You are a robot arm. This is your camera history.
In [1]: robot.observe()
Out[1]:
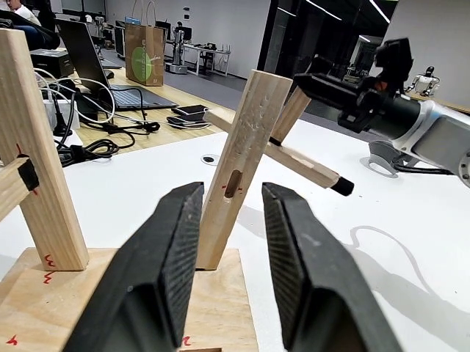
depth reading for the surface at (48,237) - 207 mm
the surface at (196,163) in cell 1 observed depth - 523 mm
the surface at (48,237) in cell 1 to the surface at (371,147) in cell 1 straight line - 713 mm
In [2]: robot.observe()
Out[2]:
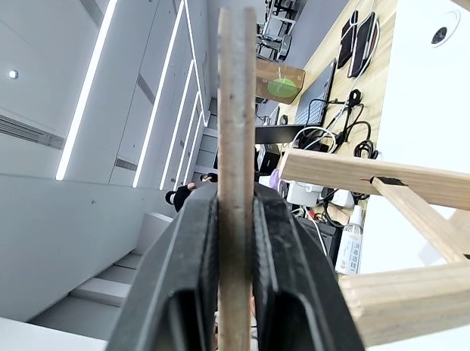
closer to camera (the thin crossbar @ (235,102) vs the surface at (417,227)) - the thin crossbar @ (235,102)
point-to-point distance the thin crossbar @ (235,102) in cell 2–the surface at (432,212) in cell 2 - 214 mm
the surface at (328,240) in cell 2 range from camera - 557 mm
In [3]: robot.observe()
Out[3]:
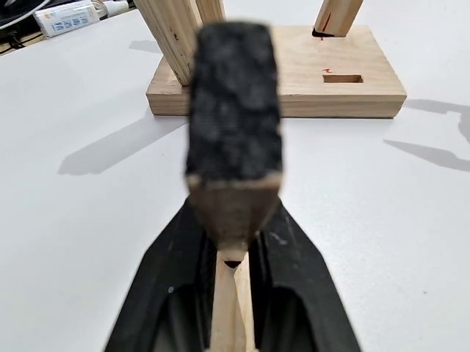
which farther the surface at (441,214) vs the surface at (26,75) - the surface at (26,75)
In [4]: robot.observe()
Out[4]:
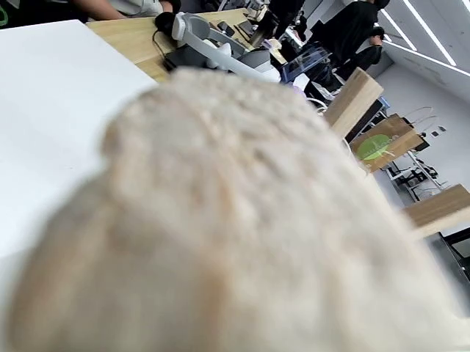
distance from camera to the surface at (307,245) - 47 mm
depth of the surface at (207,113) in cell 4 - 84 mm
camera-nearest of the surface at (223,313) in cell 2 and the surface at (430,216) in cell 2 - the surface at (223,313) in cell 2
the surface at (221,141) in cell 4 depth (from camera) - 71 mm
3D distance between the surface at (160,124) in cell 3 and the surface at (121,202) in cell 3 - 84 mm
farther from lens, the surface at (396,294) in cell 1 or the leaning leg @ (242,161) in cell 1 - the surface at (396,294) in cell 1
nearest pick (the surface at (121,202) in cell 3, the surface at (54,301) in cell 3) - the surface at (54,301) in cell 3
